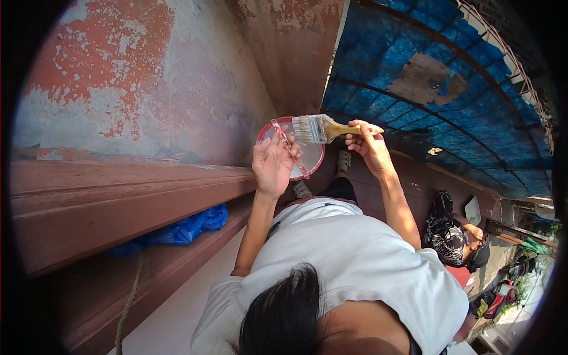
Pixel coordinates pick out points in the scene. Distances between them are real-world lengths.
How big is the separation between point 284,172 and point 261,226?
0.385 feet

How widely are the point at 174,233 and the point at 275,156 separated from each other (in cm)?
22.5

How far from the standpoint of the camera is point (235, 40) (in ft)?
1.094

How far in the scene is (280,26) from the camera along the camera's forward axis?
31.0cm

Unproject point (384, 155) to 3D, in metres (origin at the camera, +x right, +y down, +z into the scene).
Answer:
(0.198, -0.048, 0.340)

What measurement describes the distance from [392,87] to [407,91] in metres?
0.050

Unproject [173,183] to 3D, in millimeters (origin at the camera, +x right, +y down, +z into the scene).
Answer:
(-112, 5, 151)

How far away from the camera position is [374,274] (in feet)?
0.551

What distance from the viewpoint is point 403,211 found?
0.341 m

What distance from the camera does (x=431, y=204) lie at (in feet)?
4.365

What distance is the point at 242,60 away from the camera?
41.5 centimetres

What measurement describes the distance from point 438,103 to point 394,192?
39.3 centimetres

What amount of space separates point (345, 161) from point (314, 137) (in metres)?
0.933

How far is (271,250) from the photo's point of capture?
251mm

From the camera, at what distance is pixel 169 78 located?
0.682 ft

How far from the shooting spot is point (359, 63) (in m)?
0.408

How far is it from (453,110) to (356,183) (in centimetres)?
97.8

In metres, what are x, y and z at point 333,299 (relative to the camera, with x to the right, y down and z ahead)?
(0.046, 0.126, 0.154)
